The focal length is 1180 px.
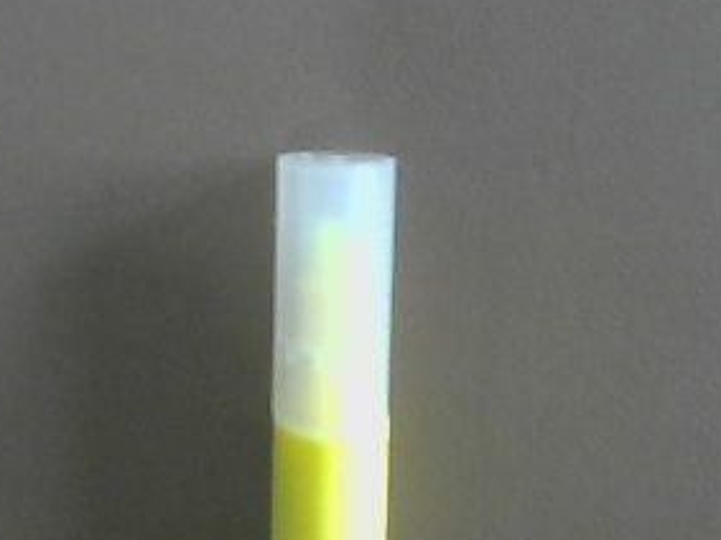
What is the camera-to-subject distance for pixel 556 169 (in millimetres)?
161

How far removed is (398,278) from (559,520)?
42mm

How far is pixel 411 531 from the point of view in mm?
170

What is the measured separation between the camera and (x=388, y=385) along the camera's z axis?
0.544 feet

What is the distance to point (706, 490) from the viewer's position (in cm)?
16.9

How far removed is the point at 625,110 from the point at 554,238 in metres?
0.020

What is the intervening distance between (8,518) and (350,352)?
5.6 centimetres

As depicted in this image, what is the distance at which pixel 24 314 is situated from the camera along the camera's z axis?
164 mm

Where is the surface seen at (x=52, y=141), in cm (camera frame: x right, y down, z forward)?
(-4.1, -1.7, 16.0)

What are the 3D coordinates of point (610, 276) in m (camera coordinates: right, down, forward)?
(0.035, 0.001, 0.163)

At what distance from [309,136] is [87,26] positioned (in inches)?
1.29

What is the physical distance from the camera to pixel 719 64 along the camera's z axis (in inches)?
6.22

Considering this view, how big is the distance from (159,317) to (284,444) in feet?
0.083

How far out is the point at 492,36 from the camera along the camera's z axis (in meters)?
0.157

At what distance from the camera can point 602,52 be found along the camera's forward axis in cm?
15.8

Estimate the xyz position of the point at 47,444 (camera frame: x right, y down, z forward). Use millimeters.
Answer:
(-43, 24, 168)

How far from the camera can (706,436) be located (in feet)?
0.550

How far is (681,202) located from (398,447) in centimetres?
5.2
